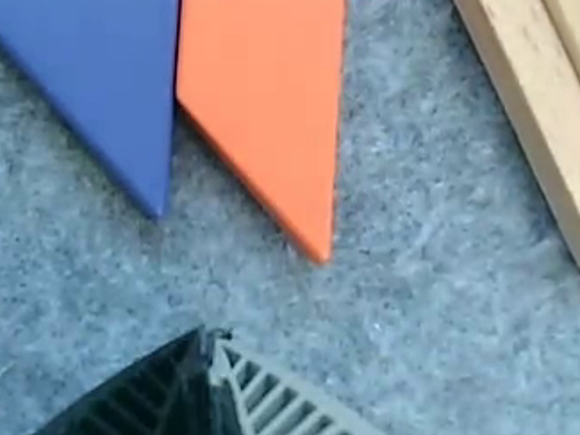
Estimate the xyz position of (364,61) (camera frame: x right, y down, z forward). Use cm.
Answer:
(1.2, -2.6, 13.4)

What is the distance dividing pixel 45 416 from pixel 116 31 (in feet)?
0.197

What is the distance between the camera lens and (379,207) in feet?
0.436

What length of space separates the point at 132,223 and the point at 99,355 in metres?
0.022

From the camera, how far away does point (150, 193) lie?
119 millimetres

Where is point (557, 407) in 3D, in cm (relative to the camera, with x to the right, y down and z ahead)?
(4.4, 3.1, 13.4)

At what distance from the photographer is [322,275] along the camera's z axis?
0.131 metres

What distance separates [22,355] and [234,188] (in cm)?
4.3

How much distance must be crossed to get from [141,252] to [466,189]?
0.054 metres

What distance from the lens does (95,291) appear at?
0.413 feet

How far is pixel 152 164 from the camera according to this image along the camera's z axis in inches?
4.68

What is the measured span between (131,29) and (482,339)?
74mm

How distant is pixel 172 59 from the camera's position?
4.73 inches

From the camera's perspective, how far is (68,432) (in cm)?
9.7

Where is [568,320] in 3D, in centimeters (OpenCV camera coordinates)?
(4.6, 1.7, 13.5)

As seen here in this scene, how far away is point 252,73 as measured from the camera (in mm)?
122

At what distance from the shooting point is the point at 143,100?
0.391ft
